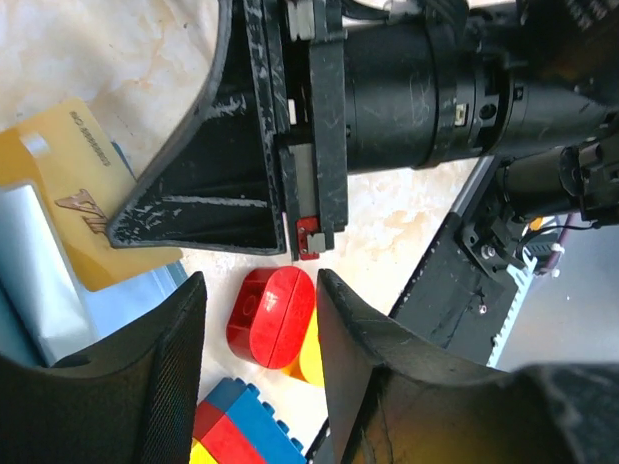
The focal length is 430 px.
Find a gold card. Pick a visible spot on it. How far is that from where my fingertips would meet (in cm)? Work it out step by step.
Where the fingertips would meet: at (264, 280), depth ≈ 14.9 cm
Gold card: at (55, 151), depth ≈ 17.5 cm
Ahead = object depth - fingertip depth = 17.5 - 14.9 = 2.6 cm
Right of the fingertips ≈ -8.5 cm
Down from the fingertips ≈ -4.9 cm
Straight-line distance = √(ahead² + right² + down²) = √(2.6² + (-8.5)² + (-4.9)²) = 10.1 cm
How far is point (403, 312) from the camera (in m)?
0.357
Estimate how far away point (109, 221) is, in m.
0.189
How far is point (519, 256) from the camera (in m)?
0.433
